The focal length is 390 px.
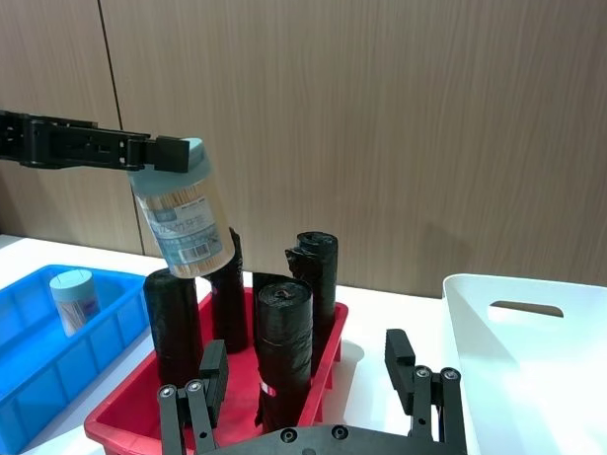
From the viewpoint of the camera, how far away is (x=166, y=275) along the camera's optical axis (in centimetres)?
34.0

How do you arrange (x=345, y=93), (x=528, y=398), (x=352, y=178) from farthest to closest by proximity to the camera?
1. (x=352, y=178)
2. (x=345, y=93)
3. (x=528, y=398)

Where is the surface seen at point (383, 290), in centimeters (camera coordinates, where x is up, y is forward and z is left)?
(-10.4, 64.1, -13.1)

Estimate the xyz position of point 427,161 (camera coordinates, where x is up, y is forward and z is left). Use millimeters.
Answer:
(93, 546, -174)

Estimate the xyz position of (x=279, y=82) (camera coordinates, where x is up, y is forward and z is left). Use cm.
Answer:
(21.3, 56.7, 3.5)

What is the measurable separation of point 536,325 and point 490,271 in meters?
0.138

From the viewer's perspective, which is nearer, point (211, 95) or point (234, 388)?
point (234, 388)

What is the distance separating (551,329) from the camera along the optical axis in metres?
0.447

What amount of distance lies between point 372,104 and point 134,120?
0.407 metres

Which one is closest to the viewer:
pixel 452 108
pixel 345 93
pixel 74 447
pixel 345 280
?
pixel 74 447

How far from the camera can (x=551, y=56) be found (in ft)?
1.509

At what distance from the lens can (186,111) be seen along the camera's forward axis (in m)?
0.629

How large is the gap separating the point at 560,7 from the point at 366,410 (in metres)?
0.499

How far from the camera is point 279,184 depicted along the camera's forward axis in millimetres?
626

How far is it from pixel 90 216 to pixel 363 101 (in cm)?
58.5

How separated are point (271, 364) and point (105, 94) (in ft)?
1.892

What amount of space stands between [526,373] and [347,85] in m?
0.429

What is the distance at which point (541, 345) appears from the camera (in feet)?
1.500

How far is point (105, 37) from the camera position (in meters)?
0.623

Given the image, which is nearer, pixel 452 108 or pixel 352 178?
pixel 452 108

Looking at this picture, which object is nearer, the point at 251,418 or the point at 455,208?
the point at 251,418

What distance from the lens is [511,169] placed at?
1.697 feet

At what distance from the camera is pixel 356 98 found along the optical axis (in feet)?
1.784
